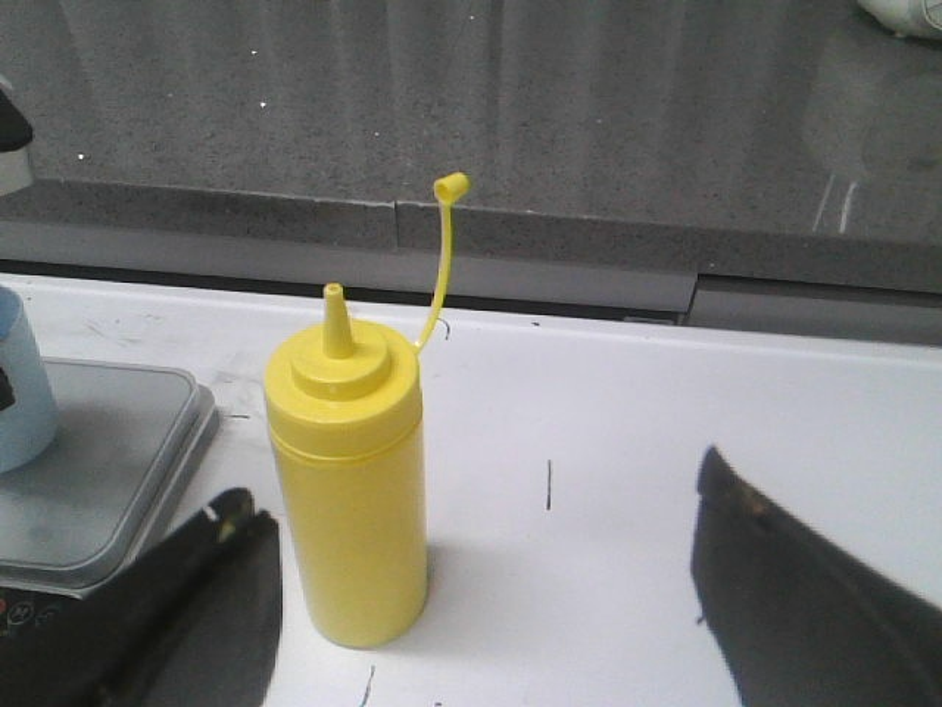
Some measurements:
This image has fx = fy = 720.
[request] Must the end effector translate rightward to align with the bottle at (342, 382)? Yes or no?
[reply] No
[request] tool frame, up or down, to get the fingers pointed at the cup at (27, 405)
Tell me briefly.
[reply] Move down.
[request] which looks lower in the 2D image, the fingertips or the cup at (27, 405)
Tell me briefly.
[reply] In the 2D image, the fingertips appear lower than the cup at (27, 405).
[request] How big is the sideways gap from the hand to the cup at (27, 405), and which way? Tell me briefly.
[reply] Just about 22.3 cm to the left.
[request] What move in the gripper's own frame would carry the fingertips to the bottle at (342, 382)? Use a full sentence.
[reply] Move 4.9 cm to the left, 3.7 cm down and 14.2 cm forward.
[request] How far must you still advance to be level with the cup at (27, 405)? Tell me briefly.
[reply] 22.9 cm.
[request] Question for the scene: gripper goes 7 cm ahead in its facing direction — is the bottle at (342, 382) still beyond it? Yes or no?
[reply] Yes
